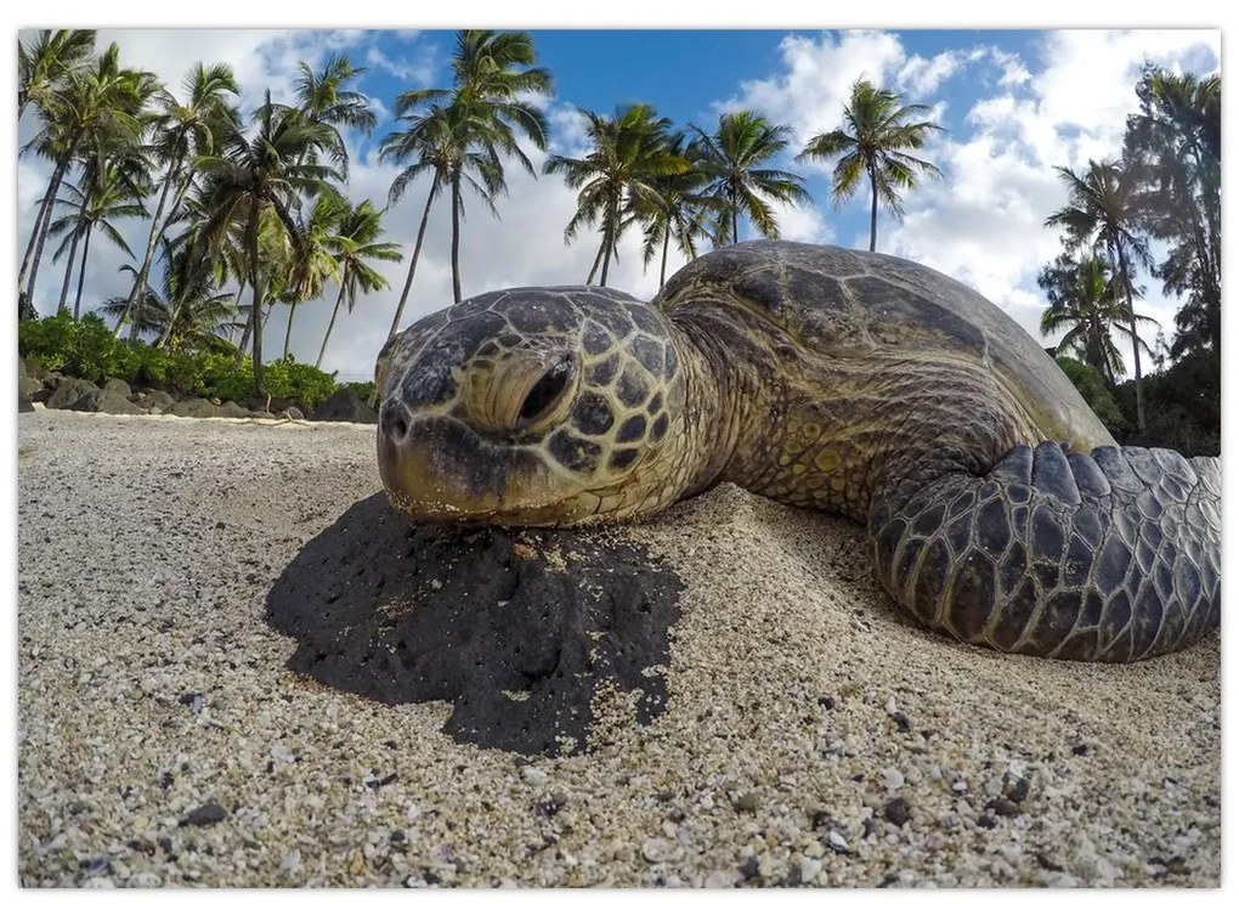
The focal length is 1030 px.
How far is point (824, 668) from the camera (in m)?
0.506
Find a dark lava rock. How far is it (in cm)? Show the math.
Pixel: (479, 620)
Edges: (266, 598), (668, 647)
Size in pixels = √((668 − 266)² + (647 − 598)²) = 405 px
Real size ≈ 21.5 cm
Distance = focal length × real size / size in pixels = 1030 × 21.5 / 405 = 54.7 cm
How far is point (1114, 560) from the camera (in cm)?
56.5
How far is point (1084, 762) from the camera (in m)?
0.453
